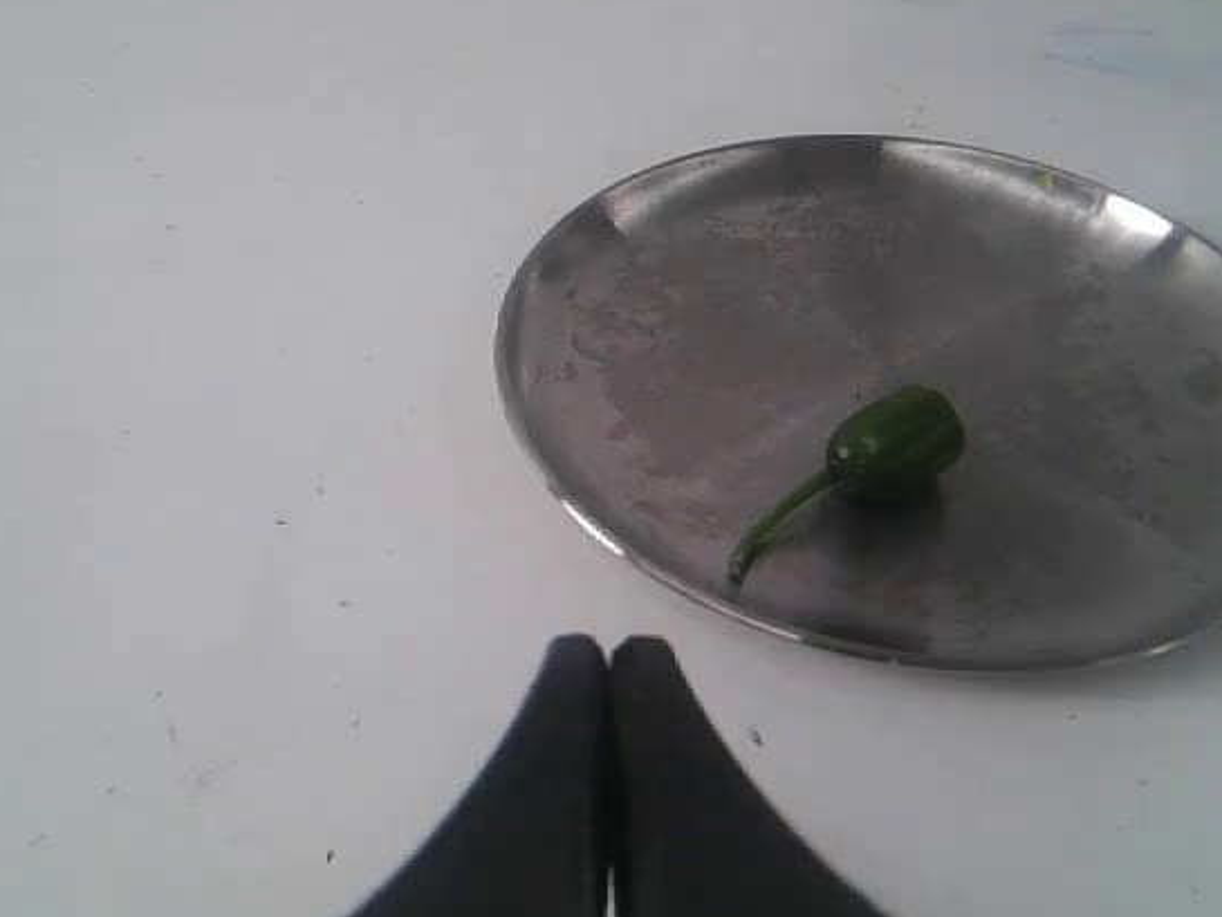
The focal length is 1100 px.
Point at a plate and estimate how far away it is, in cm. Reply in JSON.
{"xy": [1045, 297], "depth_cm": 38.6}
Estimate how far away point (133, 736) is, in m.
0.264
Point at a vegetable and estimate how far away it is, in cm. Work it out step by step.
Position in the image: (900, 436)
Opposite edges: (759, 518), (959, 418)
Size in the image = sqrt((959 - 759)^2 + (518 - 418)^2) = 224 px
Physical size ≈ 6.5 cm
Depth = focal length * physical size / size in the image = 1100 * 6.5 / 224 = 31.9 cm
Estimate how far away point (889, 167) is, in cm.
44.4
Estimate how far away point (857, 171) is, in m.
0.443
